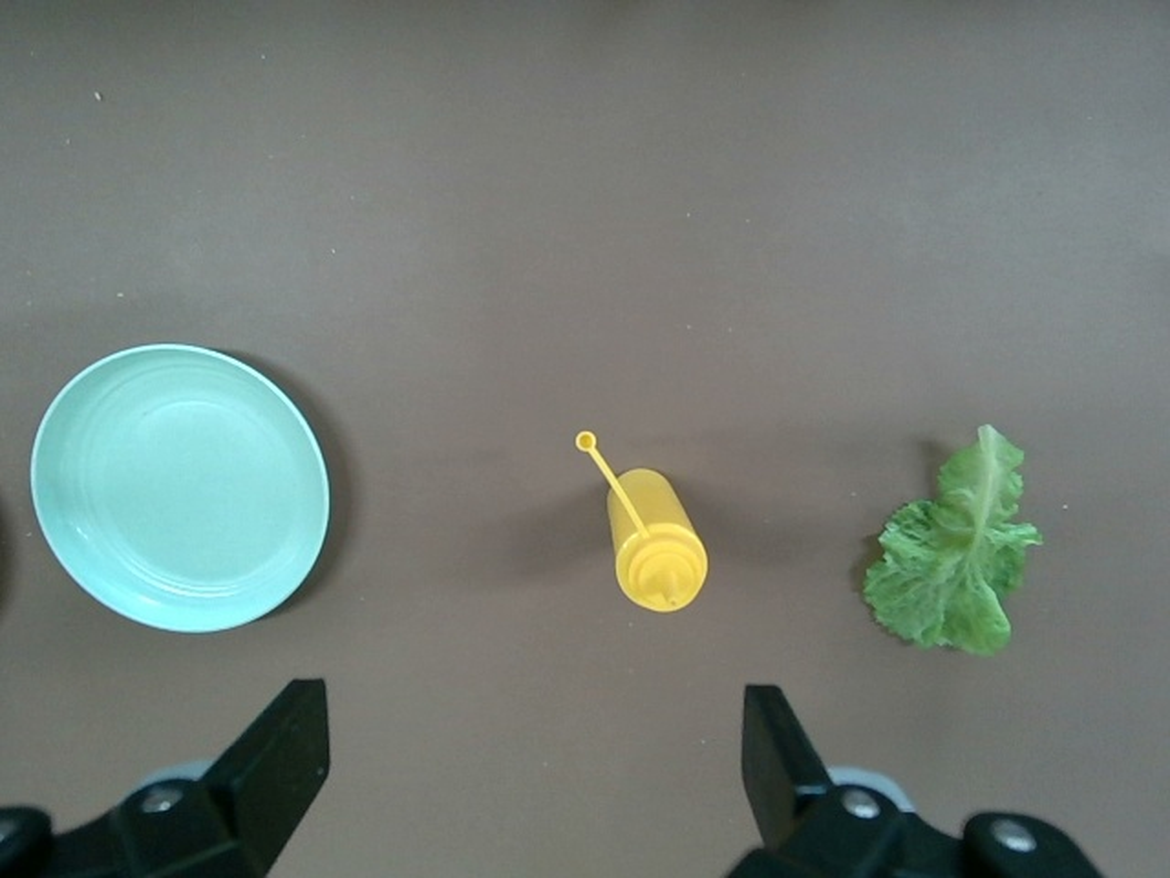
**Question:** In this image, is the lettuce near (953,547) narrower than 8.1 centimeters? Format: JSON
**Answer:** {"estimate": false}

